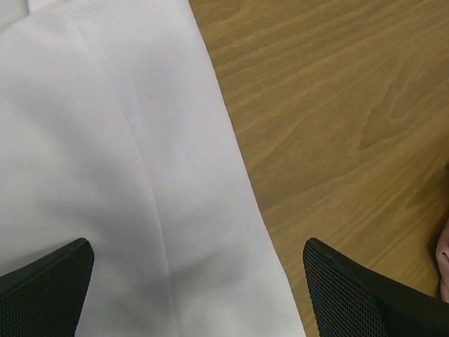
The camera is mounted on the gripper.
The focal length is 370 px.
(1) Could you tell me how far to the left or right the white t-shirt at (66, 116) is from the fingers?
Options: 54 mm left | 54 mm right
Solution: 54 mm left
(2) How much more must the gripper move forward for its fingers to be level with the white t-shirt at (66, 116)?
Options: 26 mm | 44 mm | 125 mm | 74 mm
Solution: 44 mm
